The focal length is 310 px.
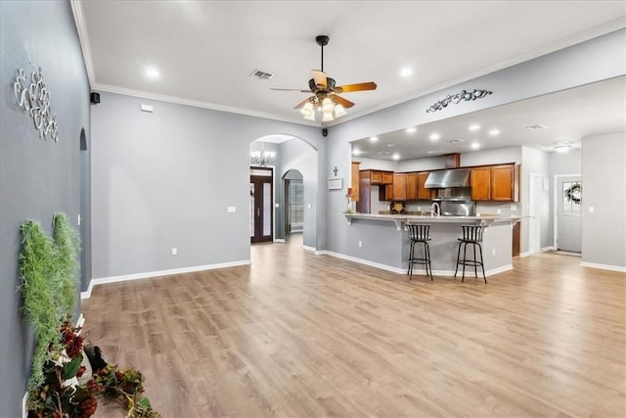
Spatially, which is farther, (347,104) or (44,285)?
(347,104)

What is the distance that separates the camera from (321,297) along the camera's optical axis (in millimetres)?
4352

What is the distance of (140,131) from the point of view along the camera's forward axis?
5.33m

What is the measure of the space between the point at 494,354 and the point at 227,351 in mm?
2399

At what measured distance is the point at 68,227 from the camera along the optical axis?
1954mm

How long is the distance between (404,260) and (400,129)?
2461 mm

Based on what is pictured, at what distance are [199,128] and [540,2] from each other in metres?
5.31

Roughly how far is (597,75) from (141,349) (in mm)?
5480

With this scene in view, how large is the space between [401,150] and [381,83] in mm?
3525

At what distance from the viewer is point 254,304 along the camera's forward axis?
4.02 meters

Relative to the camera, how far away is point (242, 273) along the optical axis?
18.7ft

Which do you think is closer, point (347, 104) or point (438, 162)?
point (347, 104)

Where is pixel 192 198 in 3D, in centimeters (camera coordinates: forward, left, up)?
(583, 230, 20)

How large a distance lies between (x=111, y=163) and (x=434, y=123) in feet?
18.0

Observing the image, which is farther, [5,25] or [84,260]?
[84,260]

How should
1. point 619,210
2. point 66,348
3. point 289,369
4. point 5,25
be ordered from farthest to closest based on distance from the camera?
point 619,210 → point 289,369 → point 66,348 → point 5,25

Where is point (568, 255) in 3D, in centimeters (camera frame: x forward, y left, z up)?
(795, -663, -119)

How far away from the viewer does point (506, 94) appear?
4148mm

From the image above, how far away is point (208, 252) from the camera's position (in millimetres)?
6020

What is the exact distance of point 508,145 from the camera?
24.9 ft

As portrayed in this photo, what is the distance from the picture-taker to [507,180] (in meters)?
7.60

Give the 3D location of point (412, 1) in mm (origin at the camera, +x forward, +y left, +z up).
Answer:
(2955, -956, 1998)

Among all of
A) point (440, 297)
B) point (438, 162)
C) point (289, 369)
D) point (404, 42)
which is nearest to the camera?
point (289, 369)
